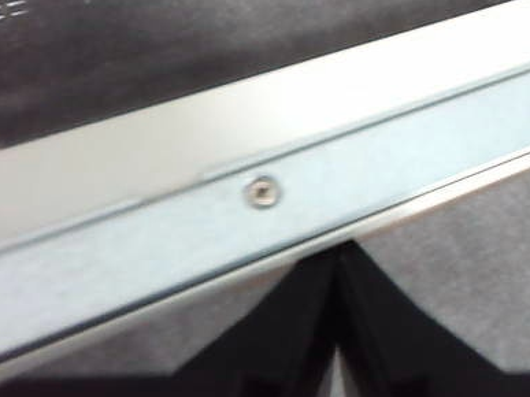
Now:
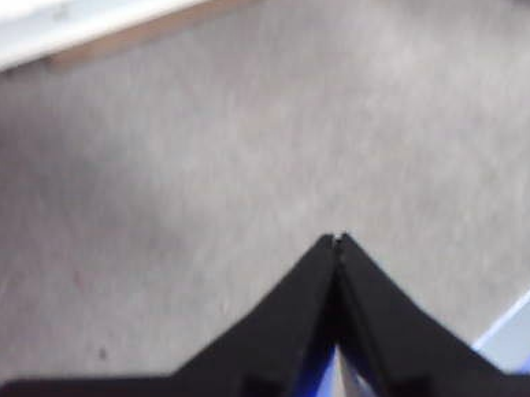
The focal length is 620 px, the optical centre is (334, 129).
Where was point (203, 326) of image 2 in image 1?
out of view
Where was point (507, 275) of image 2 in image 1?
out of view
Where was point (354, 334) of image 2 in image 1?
on the gripper
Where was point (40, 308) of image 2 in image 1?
out of view
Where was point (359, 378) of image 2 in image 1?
on the gripper
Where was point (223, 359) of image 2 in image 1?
on the gripper
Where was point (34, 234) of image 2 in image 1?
out of view
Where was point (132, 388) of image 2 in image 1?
on the gripper
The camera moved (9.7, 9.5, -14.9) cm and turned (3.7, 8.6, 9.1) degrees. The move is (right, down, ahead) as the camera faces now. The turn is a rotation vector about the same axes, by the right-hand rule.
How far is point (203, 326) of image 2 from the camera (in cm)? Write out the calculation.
In image 1: out of view, so can't triangulate
Depth by eye ~ 30.1 cm
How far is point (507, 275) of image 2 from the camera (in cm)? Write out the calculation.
In image 1: out of view, so can't triangulate
Depth by eye ~ 36.4 cm
